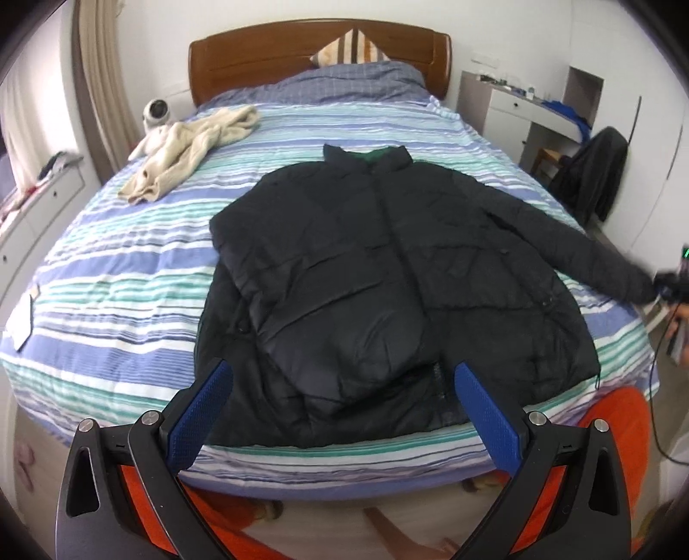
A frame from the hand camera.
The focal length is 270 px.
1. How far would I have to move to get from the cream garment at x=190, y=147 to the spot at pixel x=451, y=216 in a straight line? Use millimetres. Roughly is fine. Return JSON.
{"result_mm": 747}
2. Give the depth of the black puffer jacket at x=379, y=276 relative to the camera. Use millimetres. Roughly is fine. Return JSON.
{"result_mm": 270}
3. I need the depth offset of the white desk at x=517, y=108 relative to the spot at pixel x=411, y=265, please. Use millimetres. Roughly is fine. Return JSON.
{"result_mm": 907}
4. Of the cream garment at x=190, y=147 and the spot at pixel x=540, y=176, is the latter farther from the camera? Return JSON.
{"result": true}
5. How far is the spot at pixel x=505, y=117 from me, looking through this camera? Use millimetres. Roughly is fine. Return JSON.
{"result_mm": 1294}
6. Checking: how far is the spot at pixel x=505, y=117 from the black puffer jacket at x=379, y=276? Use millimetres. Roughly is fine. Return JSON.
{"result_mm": 1864}
